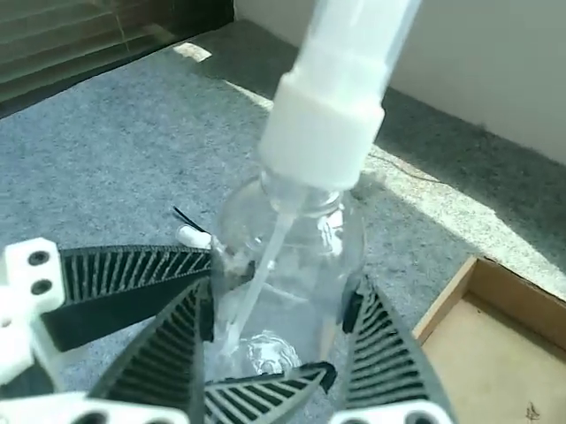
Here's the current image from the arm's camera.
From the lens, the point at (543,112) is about 397 mm away.
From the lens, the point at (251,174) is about 422 mm away.
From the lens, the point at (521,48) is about 380 mm away.
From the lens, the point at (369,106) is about 82 mm away.
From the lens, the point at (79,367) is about 294 mm away.
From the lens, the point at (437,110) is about 479 mm away.
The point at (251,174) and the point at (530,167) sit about 286 mm from each other.
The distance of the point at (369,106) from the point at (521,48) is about 384 mm.
